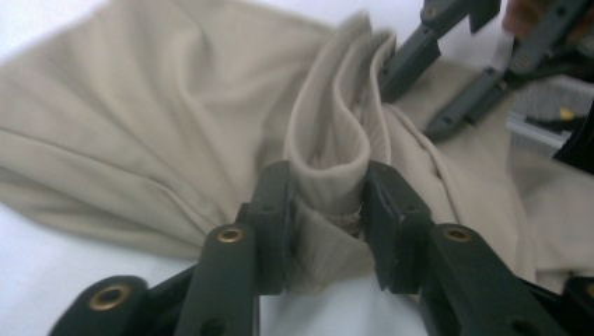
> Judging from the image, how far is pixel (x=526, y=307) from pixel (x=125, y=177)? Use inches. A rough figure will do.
4 inches.
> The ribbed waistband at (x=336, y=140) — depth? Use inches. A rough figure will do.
5 inches.
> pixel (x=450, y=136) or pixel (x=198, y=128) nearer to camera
Pixel (x=198, y=128).
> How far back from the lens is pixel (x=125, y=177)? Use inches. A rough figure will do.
4 inches.
